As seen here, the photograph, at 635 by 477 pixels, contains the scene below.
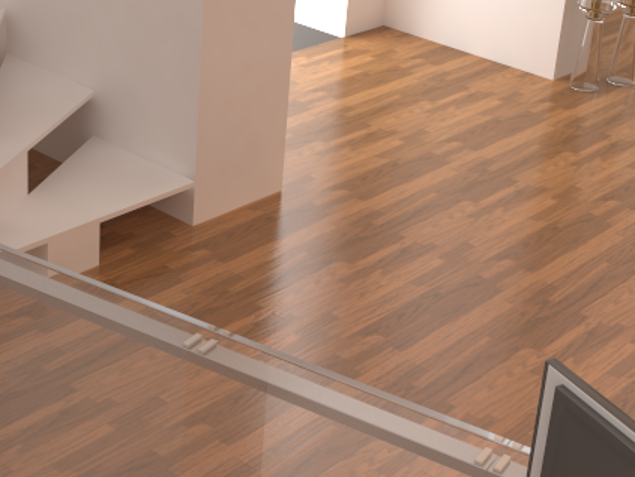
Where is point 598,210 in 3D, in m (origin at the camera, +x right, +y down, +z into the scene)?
(1.15, -0.11, 5.44)

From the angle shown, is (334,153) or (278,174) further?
(334,153)

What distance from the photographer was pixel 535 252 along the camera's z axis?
5050 millimetres

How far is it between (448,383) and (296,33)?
426 cm

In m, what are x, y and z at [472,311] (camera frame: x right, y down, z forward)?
(0.53, 0.25, 4.61)

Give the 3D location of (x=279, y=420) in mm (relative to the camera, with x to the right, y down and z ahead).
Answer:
(-73, 354, 2635)

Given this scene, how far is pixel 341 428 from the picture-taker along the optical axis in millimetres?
2628

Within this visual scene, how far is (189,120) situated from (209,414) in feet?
7.79

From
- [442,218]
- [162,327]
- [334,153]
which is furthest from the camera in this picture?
[334,153]

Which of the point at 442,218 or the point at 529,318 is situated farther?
the point at 442,218

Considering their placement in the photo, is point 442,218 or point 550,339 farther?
point 442,218

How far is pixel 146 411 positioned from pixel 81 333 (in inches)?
12.6

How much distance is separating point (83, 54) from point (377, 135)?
1462 mm

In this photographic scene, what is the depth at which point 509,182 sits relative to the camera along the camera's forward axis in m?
5.63

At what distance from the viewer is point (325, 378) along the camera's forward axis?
109 inches

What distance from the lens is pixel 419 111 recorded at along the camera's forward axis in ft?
20.6

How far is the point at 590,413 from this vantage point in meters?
2.00

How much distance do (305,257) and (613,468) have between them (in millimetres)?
2942

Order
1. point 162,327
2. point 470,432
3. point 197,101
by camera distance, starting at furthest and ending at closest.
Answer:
1. point 197,101
2. point 162,327
3. point 470,432

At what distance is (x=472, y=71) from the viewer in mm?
6878

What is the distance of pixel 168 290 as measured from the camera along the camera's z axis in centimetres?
458

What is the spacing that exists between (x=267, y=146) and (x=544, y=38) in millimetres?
2202

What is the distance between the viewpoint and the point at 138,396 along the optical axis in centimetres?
267
